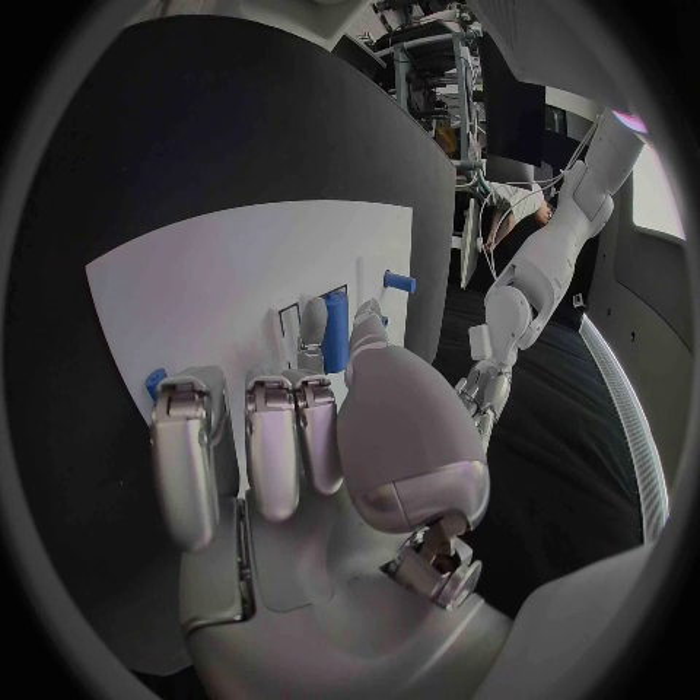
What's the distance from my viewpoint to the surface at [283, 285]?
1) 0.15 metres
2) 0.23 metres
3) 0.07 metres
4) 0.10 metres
1
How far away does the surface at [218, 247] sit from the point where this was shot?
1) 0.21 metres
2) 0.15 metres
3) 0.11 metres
3
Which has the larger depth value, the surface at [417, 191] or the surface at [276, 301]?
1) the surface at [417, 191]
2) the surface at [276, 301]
1
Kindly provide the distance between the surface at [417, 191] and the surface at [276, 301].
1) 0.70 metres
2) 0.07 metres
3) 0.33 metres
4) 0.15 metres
3
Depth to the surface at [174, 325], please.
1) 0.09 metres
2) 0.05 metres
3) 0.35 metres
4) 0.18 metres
1
